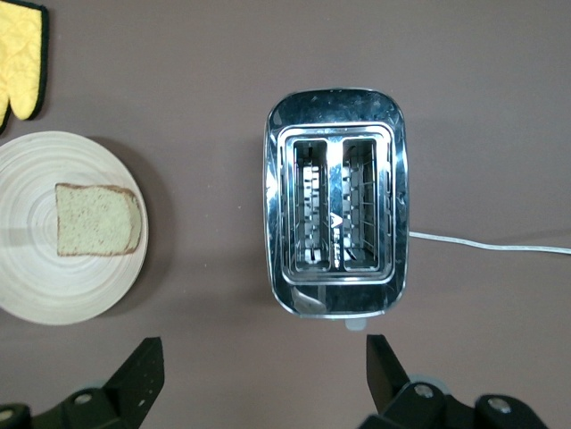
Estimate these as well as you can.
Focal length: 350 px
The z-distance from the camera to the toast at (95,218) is 55.6 cm.
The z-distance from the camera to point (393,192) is 37.0 cm.
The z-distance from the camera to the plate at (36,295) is 55.8 cm.
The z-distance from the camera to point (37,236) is 56.8 cm.
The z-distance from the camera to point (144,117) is 55.9 cm.
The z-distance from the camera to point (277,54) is 54.0 cm.
